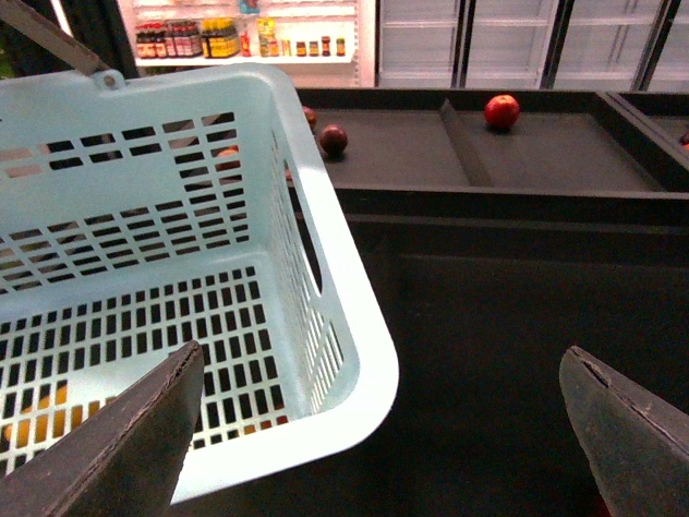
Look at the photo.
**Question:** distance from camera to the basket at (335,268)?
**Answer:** About 23.1 centimetres

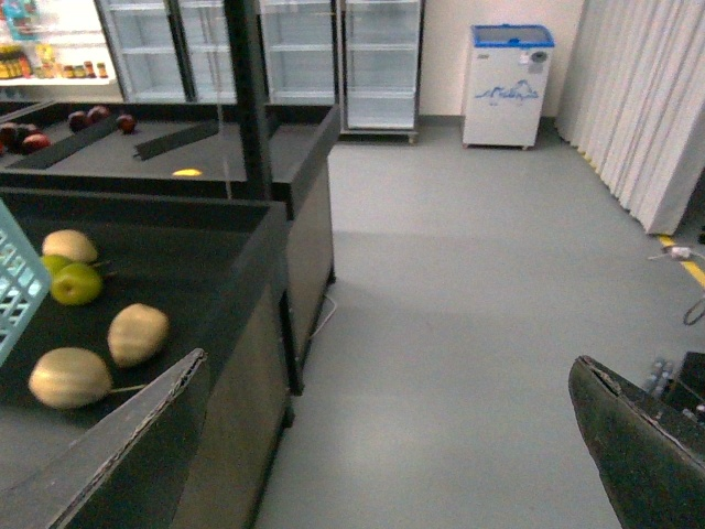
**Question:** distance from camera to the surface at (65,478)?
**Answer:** About 6.3 centimetres

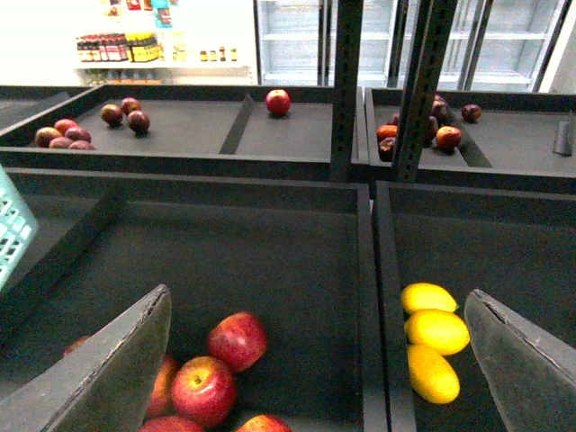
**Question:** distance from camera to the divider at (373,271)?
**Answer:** About 61.2 centimetres

